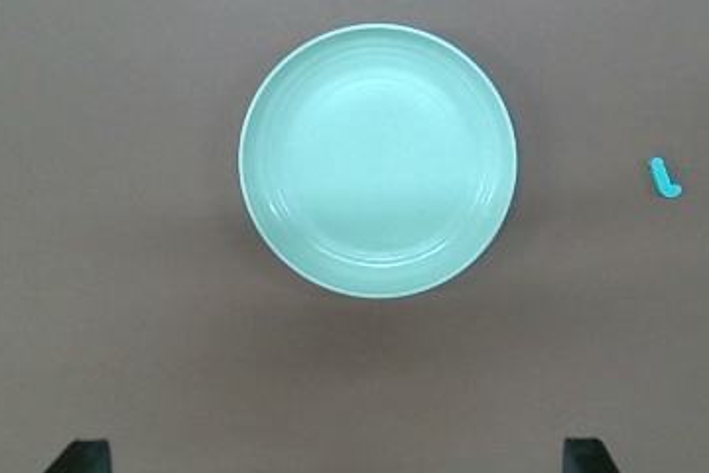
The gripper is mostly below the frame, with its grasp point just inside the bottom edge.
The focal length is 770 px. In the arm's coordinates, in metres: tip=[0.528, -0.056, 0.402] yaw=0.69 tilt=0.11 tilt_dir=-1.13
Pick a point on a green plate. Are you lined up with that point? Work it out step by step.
Green plate: at (379, 148)
Spot straight below the gripper: (388, 143)
Gap right in the image ≈ -0.007 m
Gap up in the image ≈ -0.003 m
Image right, in the arm's axes = (cos(yaw), sin(yaw)) = (cos(0.69), sin(0.69)) = (0.771, 0.637)
Image up, in the arm's axes = (-sin(yaw), cos(yaw)) = (-0.637, 0.771)
Move = gap right * image right + gap up * image up = -0.007 * (0.771, 0.637) + (-0.003) * (-0.637, 0.771) = (-0.003, -0.007) m
New position = tip + move = (0.528, -0.056) + (-0.003, -0.007) = (0.525, -0.063) m
Length of the move = sqrt((-0.003)^2 + (-0.007)^2) = 0.008 m
Lined up (within 0.02 m)? 0.008 < 0.02, so yes
